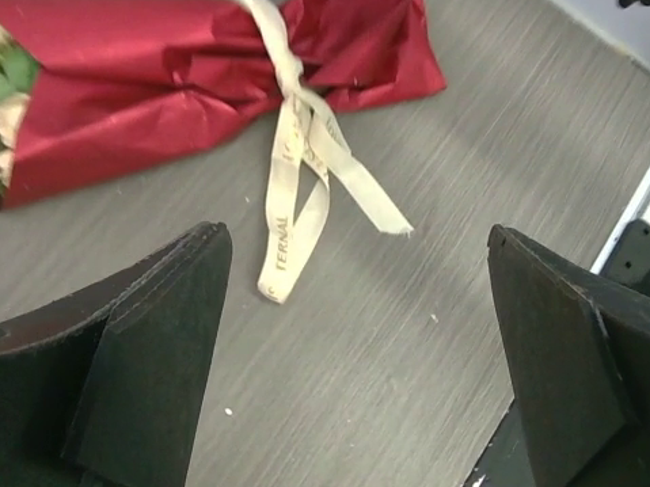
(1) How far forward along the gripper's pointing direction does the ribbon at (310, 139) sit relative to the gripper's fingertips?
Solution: 24.1 centimeters.
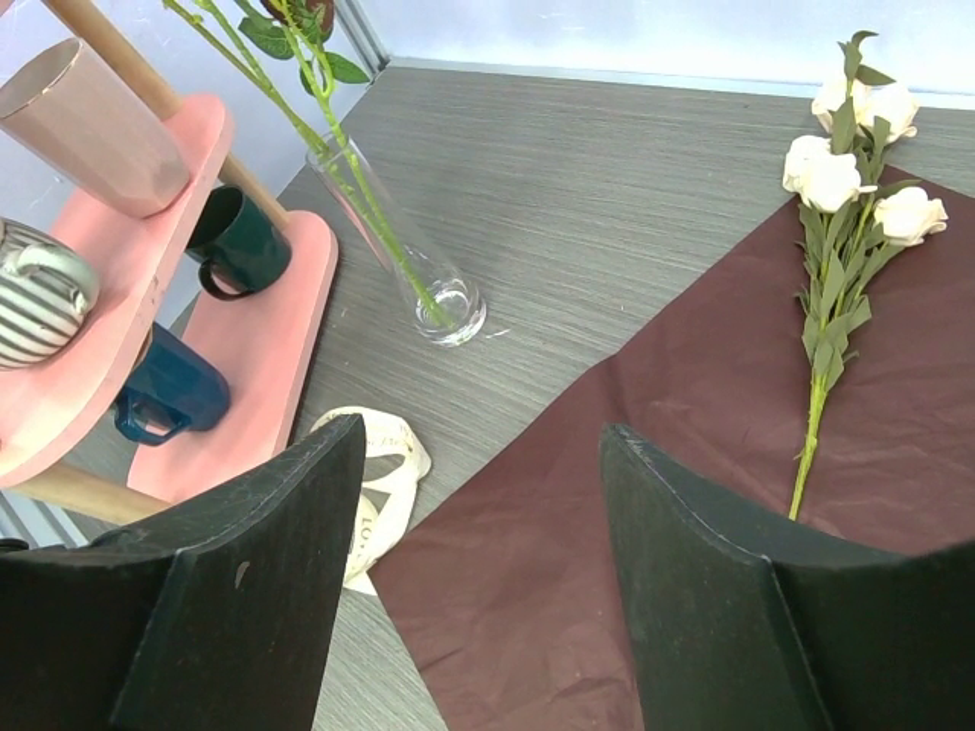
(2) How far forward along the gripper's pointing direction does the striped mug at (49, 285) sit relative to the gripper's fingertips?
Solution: 21.1 centimeters.
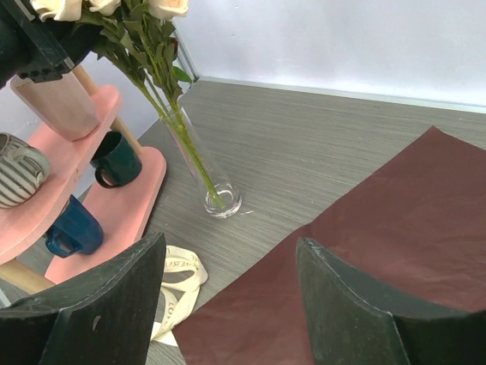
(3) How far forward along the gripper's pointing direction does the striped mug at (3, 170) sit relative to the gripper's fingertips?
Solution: 22.3 centimeters.
